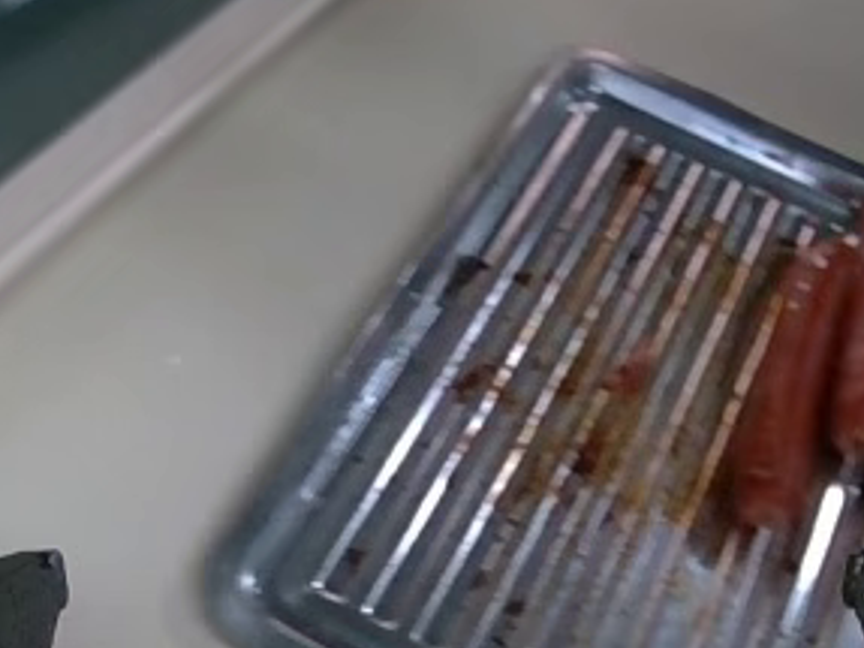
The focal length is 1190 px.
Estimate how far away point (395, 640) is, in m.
0.254
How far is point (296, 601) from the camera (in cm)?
25.6
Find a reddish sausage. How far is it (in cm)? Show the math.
Position in the image: (781, 435)
Opposite edges: (756, 376), (830, 391)
Apparent size = sqrt((830 - 756)**2 + (391 - 376)**2) = 76 px
Actual size ~ 1.9 cm
Depth = focal length * actual size / apparent size = 1190 * 1.9 / 76 = 29.8 cm
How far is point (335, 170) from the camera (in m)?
0.321
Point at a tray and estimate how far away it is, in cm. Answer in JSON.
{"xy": [486, 550], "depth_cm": 26.9}
